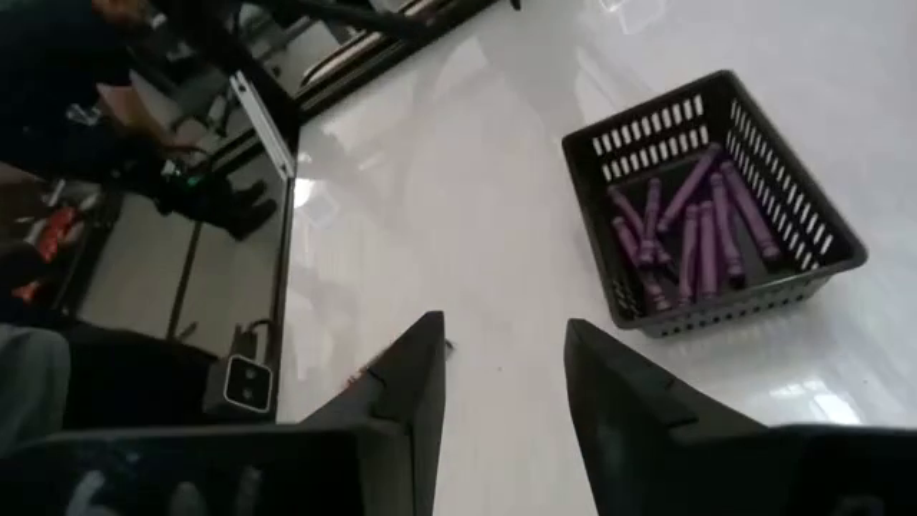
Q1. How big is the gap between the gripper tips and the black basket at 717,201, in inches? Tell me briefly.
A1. roughly 9.7 inches

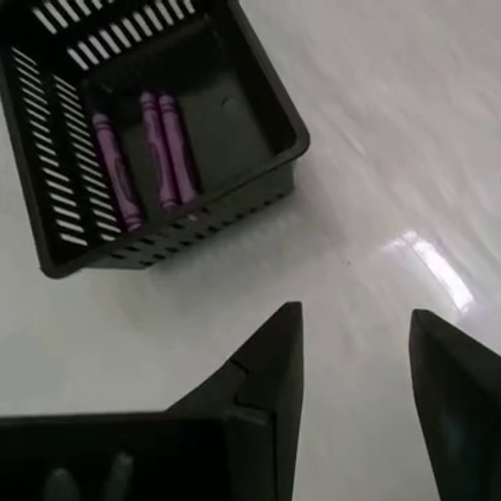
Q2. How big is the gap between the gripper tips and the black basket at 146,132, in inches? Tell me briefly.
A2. roughly 7.2 inches

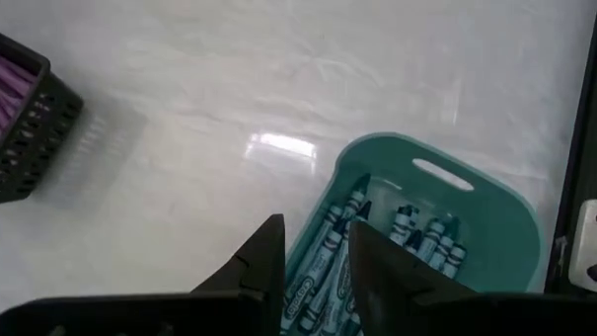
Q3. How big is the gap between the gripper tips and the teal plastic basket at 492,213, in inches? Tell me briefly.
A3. roughly 4.4 inches

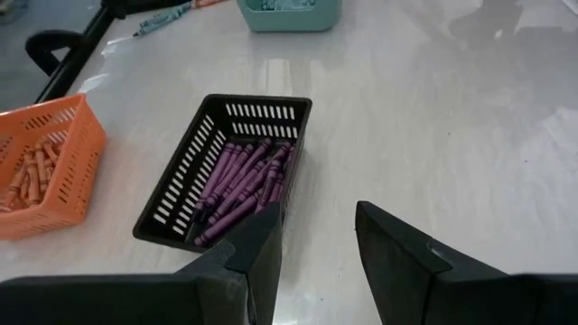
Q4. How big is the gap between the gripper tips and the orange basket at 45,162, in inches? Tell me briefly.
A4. roughly 14.8 inches

